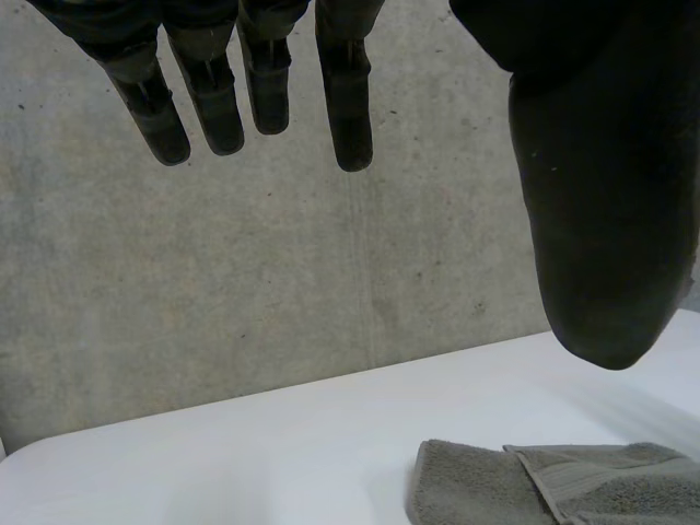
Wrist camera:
depth of the surface at x=73, y=236
In inches, please.

About 23.9 inches.

Do you think the surface at x=634, y=440 or the surface at x=281, y=155 is closer to the camera?

The surface at x=634, y=440.

Between the surface at x=520, y=443 and the surface at x=371, y=187, what's closest to the camera?

The surface at x=520, y=443.

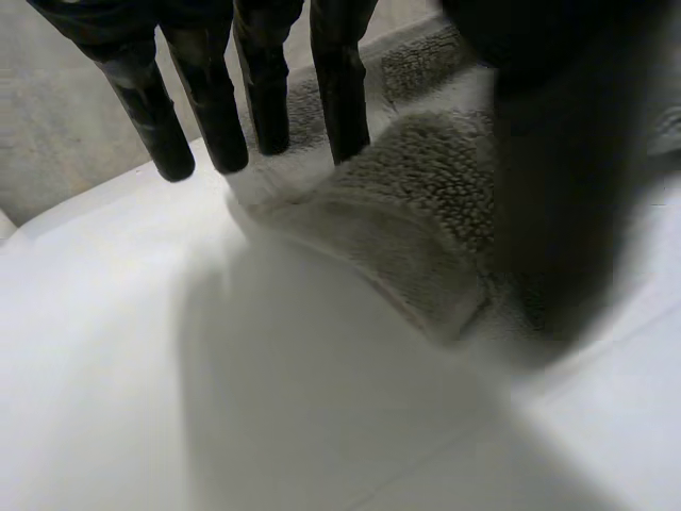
depth of the surface at x=26, y=174
In inches, please.

About 19.8 inches.

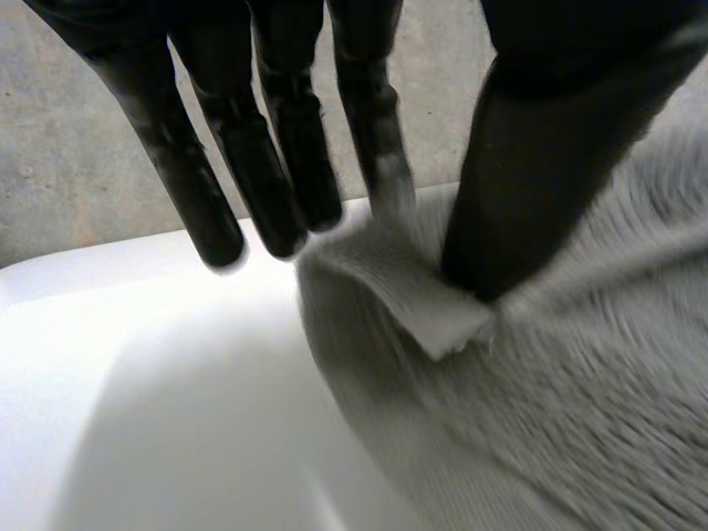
depth of the surface at x=174, y=233
In inches, please.

About 18.3 inches.

